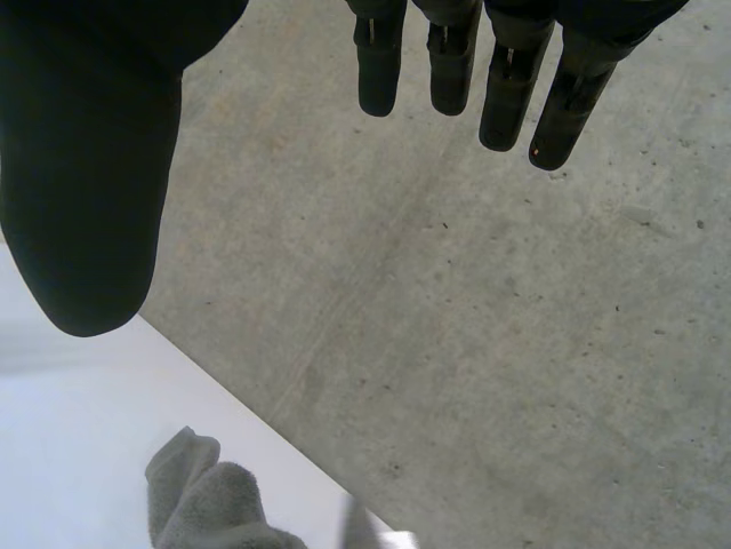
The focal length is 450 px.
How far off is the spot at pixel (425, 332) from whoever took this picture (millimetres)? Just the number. 686
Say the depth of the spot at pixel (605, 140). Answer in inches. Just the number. 25.1
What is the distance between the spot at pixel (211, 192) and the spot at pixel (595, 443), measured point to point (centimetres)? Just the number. 73.5
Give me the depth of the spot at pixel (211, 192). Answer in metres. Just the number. 0.825
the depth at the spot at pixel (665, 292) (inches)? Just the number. 23.5
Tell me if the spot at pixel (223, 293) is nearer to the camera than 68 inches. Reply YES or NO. YES
